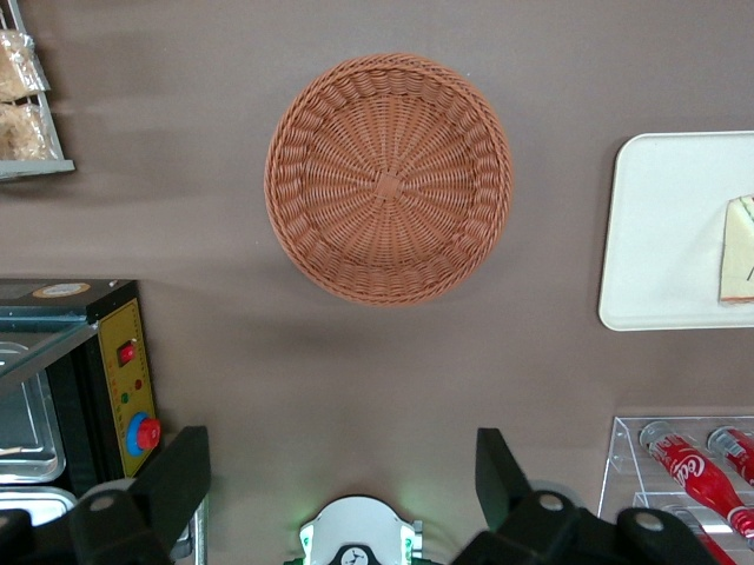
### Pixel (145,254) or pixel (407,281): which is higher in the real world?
pixel (407,281)

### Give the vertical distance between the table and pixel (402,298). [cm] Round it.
5

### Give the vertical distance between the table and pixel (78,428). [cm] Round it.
13

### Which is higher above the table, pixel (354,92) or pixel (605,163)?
pixel (354,92)

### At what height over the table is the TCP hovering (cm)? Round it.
47

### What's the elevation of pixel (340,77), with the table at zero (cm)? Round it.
6

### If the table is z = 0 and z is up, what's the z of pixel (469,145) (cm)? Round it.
2

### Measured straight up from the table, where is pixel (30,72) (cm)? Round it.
4

